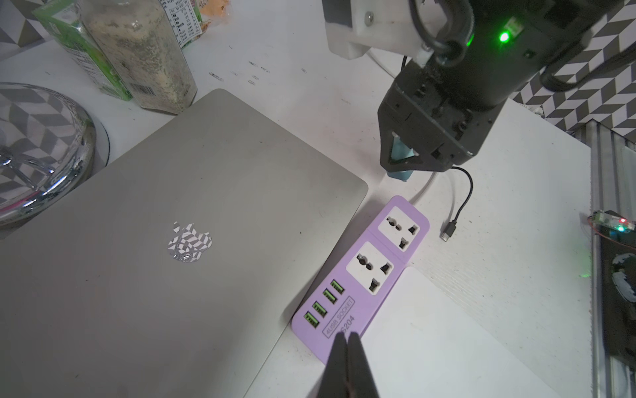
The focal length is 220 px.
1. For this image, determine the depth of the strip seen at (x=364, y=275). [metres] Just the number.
0.19
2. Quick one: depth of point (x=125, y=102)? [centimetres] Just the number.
25
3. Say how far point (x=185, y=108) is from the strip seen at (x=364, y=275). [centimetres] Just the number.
26
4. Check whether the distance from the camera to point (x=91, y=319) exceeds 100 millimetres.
yes
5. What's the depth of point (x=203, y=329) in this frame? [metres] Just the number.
0.17
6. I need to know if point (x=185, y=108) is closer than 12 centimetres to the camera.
no
